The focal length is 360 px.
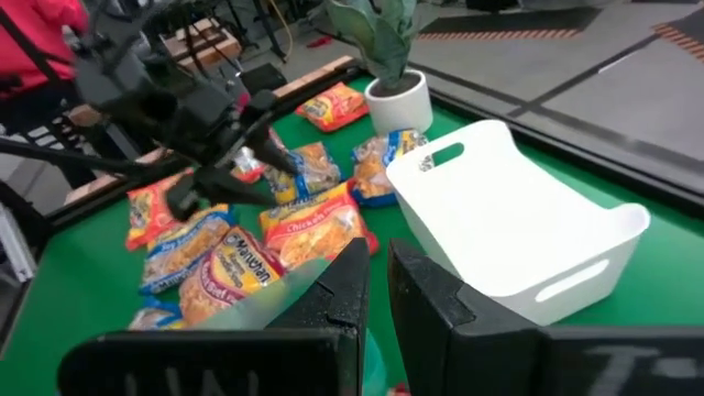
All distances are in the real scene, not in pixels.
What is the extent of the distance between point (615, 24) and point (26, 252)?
3186mm

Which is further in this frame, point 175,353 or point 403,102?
point 403,102

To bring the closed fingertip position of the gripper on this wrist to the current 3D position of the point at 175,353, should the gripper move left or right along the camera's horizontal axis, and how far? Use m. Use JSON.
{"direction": "left", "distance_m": 0.028}

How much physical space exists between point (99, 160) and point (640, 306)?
82.8 cm

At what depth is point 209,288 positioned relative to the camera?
14.81 inches

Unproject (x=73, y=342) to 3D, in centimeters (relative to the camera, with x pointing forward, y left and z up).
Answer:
(45.1, 35.5, -19.1)

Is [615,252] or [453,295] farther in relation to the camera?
[615,252]

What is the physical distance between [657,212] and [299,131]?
55.0 cm

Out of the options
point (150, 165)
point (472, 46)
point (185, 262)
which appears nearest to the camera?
point (185, 262)

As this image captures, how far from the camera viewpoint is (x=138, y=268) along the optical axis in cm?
52.2

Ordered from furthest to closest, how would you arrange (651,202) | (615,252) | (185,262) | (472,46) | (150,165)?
(472,46) → (150,165) → (185,262) → (651,202) → (615,252)

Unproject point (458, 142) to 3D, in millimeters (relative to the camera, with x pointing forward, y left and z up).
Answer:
(392, -120, 58)

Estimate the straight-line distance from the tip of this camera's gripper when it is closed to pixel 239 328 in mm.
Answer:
242

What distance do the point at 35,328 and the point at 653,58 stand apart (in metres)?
2.735

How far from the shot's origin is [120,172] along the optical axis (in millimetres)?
696

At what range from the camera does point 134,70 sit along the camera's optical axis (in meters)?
0.325

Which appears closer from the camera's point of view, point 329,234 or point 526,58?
point 329,234

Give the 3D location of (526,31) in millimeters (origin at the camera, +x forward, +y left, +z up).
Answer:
(2711, -1367, 1258)

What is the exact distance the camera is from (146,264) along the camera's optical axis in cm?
48.2

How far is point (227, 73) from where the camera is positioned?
5.495ft

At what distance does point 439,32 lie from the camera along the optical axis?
10.760 feet

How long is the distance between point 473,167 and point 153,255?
0.437 meters

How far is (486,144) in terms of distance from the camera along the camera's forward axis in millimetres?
386

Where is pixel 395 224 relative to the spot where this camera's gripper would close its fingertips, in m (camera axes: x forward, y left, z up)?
(0.312, -0.044, -0.017)

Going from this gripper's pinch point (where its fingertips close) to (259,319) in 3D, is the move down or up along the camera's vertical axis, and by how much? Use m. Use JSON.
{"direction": "down", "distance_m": 0.086}

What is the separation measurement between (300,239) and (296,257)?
0.022 metres

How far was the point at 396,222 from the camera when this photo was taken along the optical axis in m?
0.422
